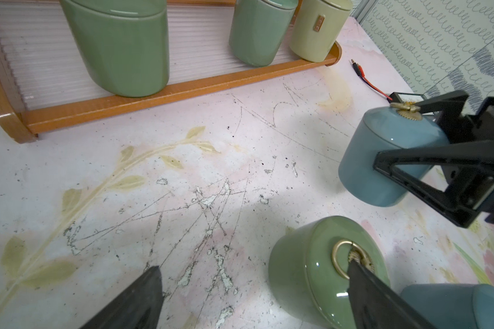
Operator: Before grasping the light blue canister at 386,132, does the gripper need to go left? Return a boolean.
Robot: False
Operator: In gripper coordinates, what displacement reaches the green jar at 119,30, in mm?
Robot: Left 104mm, up 109mm, forward 113mm.
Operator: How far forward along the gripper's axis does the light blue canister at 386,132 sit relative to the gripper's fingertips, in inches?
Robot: 4.2in.
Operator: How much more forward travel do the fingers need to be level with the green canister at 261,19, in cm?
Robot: 24.1cm.
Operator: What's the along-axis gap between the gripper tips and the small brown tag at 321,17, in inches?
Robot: 12.0in.
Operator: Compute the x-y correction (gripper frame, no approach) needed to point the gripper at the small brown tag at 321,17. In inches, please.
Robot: Right 3.9in, up 5.8in.
